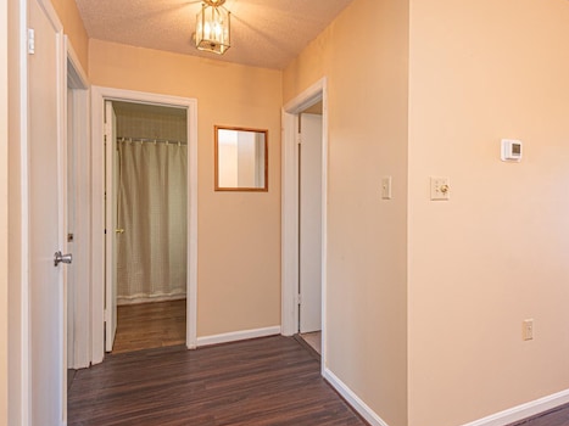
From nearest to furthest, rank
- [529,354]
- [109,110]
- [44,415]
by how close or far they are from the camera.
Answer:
[44,415]
[529,354]
[109,110]

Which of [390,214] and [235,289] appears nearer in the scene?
[390,214]

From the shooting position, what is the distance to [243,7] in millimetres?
2227

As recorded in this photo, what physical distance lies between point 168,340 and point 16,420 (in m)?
2.05

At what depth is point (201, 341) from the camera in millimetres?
3087

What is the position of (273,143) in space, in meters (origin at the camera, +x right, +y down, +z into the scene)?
(-0.09, -0.63, 3.28)

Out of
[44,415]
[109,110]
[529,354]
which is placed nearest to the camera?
[44,415]

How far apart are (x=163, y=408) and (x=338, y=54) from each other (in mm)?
2394

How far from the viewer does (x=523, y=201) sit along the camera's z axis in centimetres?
189

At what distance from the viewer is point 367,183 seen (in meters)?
1.99

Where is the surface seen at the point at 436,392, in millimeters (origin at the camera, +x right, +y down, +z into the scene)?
(753, 883, 1724)

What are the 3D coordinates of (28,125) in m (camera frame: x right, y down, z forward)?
(-0.91, -0.31, 1.39)

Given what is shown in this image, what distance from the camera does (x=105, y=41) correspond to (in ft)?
9.10

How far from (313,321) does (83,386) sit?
1.80 metres

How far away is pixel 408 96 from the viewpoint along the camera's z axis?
1.63 meters

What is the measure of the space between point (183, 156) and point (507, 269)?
379 centimetres

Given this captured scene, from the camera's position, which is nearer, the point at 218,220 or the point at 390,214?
the point at 390,214

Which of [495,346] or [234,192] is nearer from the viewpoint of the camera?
[495,346]

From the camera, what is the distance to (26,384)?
133cm

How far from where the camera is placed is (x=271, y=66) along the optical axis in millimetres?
3175

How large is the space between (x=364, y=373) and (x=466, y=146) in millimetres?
1348

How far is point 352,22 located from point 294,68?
0.93m

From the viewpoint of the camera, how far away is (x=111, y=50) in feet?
9.17
